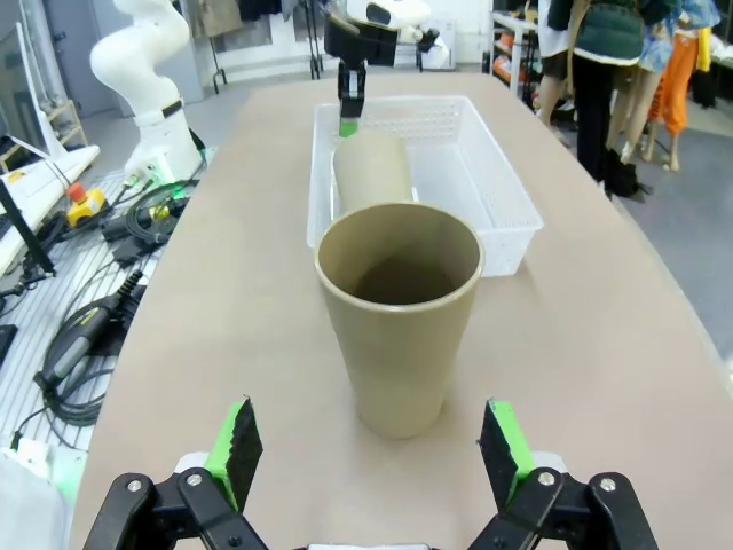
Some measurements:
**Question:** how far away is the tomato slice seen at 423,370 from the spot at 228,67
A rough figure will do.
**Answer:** No tomato slice in this image

**Question:** Where in the image do you see an upright cup, and how far from the camera (in inches)?
**Answer:** 399,321, 7 inches

**Question:** How far does the camera sit from the spot at 694,520? A rough figure will do.
**Answer:** About 8 inches

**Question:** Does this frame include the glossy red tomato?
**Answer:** No

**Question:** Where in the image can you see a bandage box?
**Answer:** Not in the image

